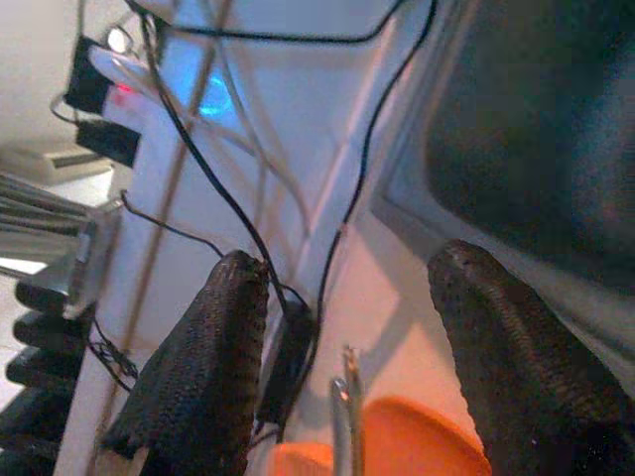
Between the spot at (544,310) and the spot at (144,310), which is nearer the lens?
Answer:
the spot at (544,310)
I'd like the distance from the camera to the spot at (422,356). In inches, please.
Answer:
approx. 9.0 inches
What is the depth value of the spot at (112,91)? In inches, please.
Answer:
approx. 17.4 inches
Estimate how far the spot at (582,174) lies from the spot at (112,91) in the physical scene. In inches, please.
Answer:
approx. 18.8 inches
Am I right that the spot at (305,100) is closer to the camera than the spot at (582,174), or not? (Y/N)
Answer:
N
Estimate the camera's range to the spot at (344,75). In inches, please.
Answer:
approx. 16.6 inches
I'm wondering how far the spot at (544,310) is from the spot at (344,75). In inches, please.
Answer:
approx. 15.6 inches
